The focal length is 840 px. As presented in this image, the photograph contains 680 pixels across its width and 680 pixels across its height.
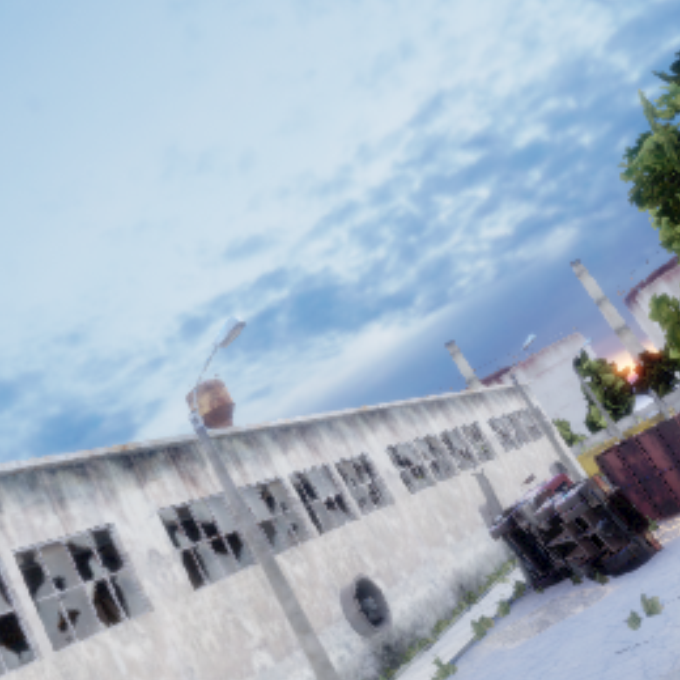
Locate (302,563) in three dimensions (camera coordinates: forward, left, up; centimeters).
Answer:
(2921, 151, -790)

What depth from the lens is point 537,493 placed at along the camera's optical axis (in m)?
32.1

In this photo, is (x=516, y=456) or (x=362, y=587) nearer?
(x=362, y=587)

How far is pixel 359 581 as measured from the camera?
30936 mm

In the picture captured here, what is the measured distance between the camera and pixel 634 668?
15.9 m

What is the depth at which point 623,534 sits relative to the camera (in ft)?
85.9

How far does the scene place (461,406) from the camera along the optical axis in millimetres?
54622

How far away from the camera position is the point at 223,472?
66.0 ft

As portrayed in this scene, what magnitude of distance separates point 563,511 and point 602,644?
7.68m

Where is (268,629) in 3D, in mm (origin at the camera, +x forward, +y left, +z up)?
(25578, 2365, -8970)

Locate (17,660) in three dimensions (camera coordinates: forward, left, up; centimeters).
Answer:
(2806, 1144, -1132)

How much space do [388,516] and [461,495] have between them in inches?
380

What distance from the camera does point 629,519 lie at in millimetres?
26053

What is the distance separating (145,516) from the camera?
23833 mm

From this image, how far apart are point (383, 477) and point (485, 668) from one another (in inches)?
642

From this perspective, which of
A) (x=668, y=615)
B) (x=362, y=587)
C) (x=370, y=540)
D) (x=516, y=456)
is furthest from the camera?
(x=516, y=456)

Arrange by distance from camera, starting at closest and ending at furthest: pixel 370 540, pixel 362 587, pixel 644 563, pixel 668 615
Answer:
1. pixel 668 615
2. pixel 644 563
3. pixel 362 587
4. pixel 370 540

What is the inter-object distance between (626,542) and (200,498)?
1303 cm

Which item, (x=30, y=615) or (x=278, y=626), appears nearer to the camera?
(x=30, y=615)

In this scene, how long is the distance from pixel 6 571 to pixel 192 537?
33131 mm

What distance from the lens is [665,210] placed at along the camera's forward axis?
55.4 ft

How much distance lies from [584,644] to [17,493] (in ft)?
45.9

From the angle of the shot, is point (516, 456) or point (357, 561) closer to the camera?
point (357, 561)
